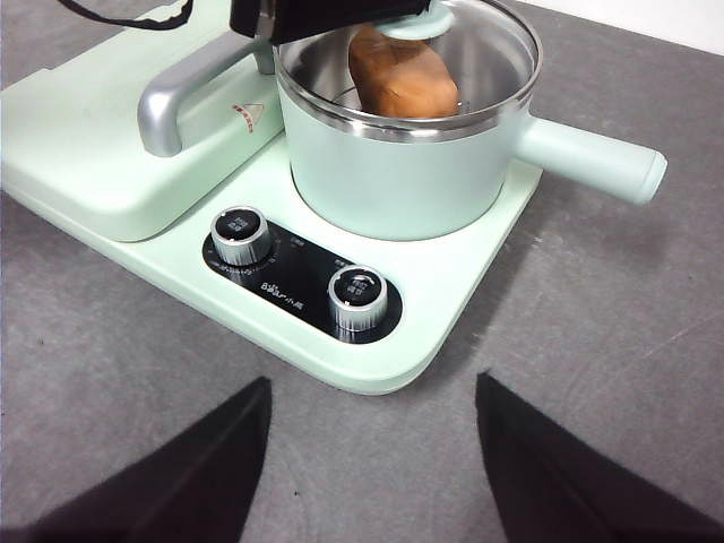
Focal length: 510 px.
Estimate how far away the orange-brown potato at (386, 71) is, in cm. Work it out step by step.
True size ≈ 6.2 cm
Endpoints: (350, 71), (447, 71)
Apparent size = 447 - 350 = 97 px
Depth = focal length * true size / apparent size = 510 * 6.2 / 97 = 32.6 cm
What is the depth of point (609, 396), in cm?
32.7
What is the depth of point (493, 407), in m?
0.10
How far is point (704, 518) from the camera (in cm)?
6.8
